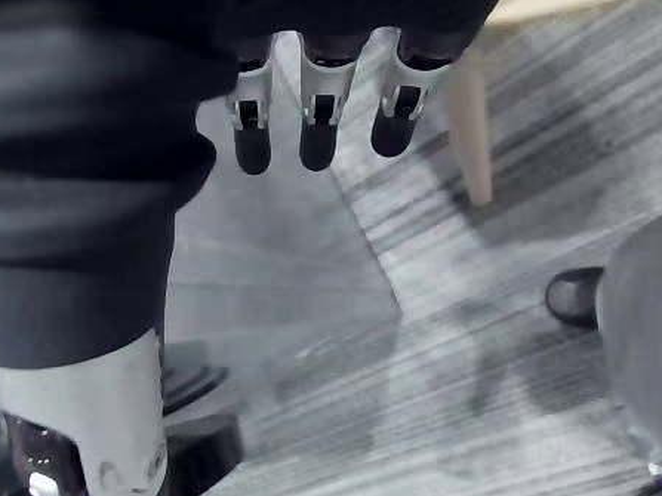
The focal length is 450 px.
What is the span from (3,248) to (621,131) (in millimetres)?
636

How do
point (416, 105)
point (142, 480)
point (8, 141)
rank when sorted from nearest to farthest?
point (8, 141), point (142, 480), point (416, 105)

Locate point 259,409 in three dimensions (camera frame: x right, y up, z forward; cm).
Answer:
(-11.0, -25.1, 67.4)

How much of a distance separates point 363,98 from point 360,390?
416mm

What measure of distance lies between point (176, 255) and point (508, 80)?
49.6cm

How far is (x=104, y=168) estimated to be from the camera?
0.158 feet

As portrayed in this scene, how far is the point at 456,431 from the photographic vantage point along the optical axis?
57.9cm

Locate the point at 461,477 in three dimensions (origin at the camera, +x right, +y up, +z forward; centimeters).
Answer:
(16.4, -29.2, 57.3)

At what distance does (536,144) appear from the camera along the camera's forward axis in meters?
0.58

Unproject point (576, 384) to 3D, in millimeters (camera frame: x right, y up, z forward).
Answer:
(283, -159, 543)

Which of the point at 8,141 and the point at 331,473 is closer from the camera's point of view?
the point at 8,141

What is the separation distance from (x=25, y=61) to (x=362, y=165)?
0.62m

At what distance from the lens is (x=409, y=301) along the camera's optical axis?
0.61 metres

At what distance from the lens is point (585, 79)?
1.856 feet

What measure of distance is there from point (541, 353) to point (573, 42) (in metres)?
0.37

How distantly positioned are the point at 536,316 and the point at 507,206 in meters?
0.14

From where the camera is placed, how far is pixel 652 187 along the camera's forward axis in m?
0.54

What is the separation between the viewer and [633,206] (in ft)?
1.77

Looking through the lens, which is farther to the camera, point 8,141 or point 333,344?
point 333,344

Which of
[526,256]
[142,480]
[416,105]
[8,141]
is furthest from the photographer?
[526,256]

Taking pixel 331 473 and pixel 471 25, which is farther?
pixel 331 473

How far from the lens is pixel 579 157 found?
0.56 meters

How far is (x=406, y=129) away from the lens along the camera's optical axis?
165 mm
